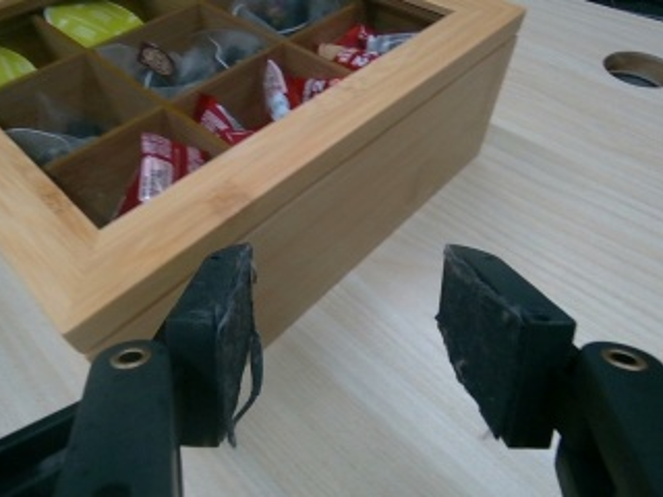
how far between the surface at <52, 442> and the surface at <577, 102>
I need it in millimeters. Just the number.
351
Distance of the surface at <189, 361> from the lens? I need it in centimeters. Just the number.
6.8
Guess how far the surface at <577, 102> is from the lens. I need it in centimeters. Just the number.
31.4
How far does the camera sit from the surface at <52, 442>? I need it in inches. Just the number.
2.3
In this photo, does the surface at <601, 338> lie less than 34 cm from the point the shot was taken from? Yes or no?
Yes
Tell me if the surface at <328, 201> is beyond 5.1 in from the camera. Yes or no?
Yes
